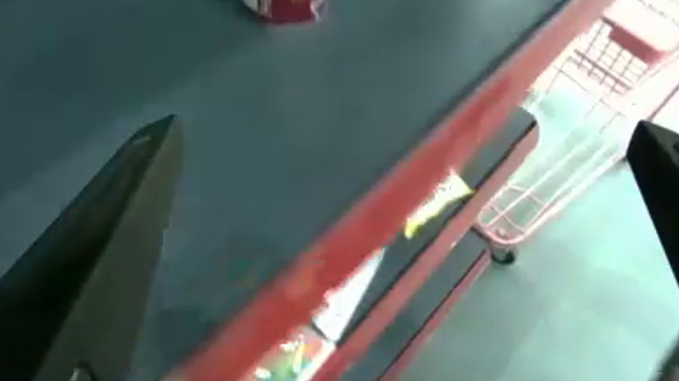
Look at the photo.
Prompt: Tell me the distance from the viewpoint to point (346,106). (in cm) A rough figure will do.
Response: 39 centimeters, roughly.

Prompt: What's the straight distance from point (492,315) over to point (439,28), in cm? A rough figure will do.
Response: About 101 centimeters, straight-line.

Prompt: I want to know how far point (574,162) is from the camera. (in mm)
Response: Point (574,162) sits about 1523 millimeters away.

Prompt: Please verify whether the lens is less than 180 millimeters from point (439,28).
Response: no

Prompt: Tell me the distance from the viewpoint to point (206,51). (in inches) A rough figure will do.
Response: Somewhere near 16 inches.

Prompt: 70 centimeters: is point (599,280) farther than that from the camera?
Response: yes

